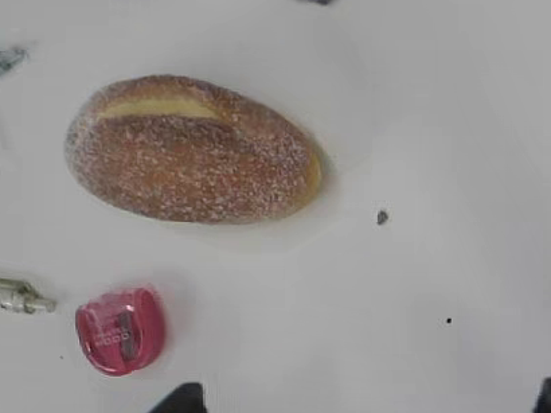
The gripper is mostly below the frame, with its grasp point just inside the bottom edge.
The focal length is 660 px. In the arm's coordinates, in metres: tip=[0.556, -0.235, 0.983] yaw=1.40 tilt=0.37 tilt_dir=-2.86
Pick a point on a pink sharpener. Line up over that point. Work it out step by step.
Pink sharpener: at (121, 326)
Going straight down, the gripper lands at: (428, 276)
Error right in the picture ≈ -0.147 m
Error up in the picture ≈ -0.024 m
Picture right, in the arm's axes = (cos(yaw), sin(yaw)) = (cos(1.40), sin(1.40)) = (0.170, 0.985)
Picture up, in the arm's axes = (-sin(yaw), cos(yaw)) = (-0.985, 0.170)
Move = error right × picture right + error up × picture up = -0.147 × (0.170, 0.985) + (-0.024) × (-0.985, 0.170) = (-0.001, -0.149) m
New position = tip + move = (0.556, -0.235) + (-0.001, -0.149) = (0.555, -0.384) m
Length of the move = √((-0.001)² + (-0.149)²) = 0.149 m
Already lined up (within 0.02 m)? 0.149 ≥ 0.02, so no
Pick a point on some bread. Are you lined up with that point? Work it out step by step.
Bread: at (172, 148)
Going straight down, the gripper lands at: (428, 276)
Error right in the picture ≈ -0.100 m
Error up in the picture ≈ 0.057 m
Picture right, in the arm's axes = (cos(yaw), sin(yaw)) = (cos(1.40), sin(1.40)) = (0.170, 0.985)
Picture up, in the arm's axes = (-sin(yaw), cos(yaw)) = (-0.985, 0.170)
Move = error right × picture right + error up × picture up = -0.100 × (0.170, 0.985) + 0.057 × (-0.985, 0.170) = (-0.073, -0.089) m
New position = tip + move = (0.556, -0.235) + (-0.073, -0.089) = (0.483, -0.324) m
Length of the move = √((-0.073)² + (-0.089)²) = 0.115 m
Lined up (within 0.02 m)? 0.115 ≥ 0.02, so no
